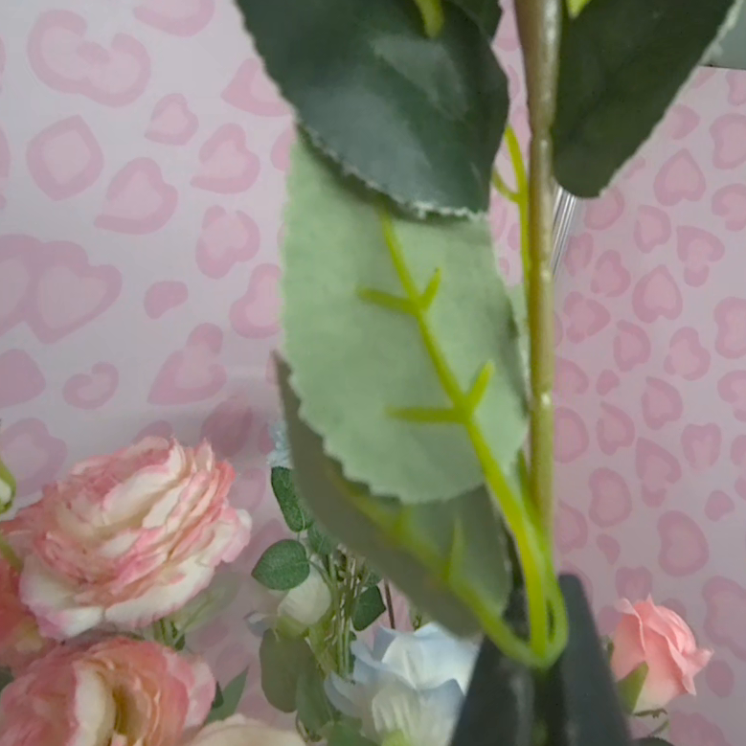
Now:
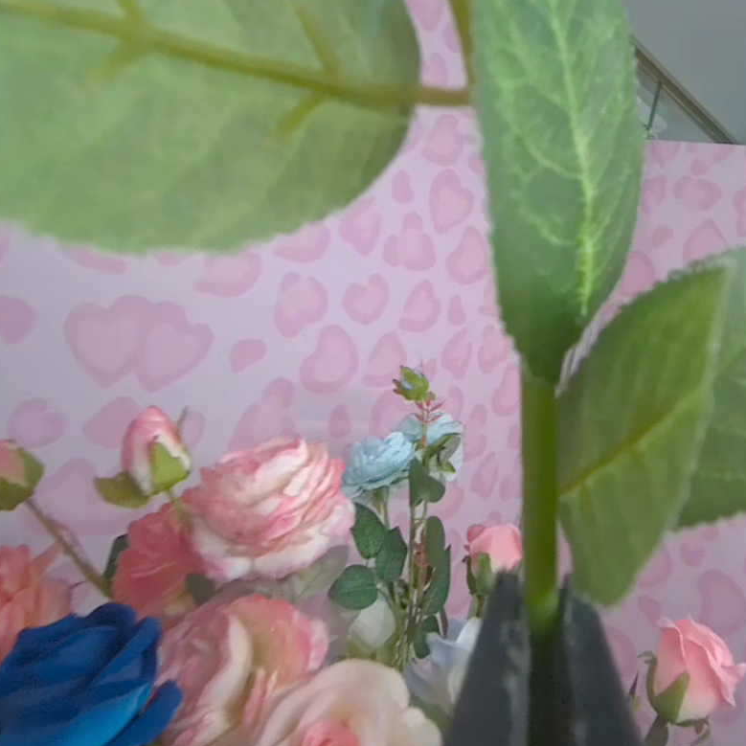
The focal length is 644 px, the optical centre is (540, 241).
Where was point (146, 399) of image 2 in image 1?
[41, 352]
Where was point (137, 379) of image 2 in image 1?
[30, 330]
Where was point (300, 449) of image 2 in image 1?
[170, 462]
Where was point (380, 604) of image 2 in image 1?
[313, 580]
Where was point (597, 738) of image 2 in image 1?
on the gripper
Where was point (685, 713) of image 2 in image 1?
[645, 702]
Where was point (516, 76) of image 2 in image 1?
moved
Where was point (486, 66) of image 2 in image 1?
moved
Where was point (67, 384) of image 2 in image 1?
out of view
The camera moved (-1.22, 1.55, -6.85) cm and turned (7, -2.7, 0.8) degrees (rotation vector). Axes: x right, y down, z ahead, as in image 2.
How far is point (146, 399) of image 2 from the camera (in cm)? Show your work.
In image 1: (41, 352)
Lens distortion: small, but non-square pixels can throw off triangulation
Depth by eye: about 58.5 cm
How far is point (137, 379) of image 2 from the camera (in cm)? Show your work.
In image 1: (30, 330)
Lens distortion: small, but non-square pixels can throw off triangulation
Depth by eye: about 57.9 cm
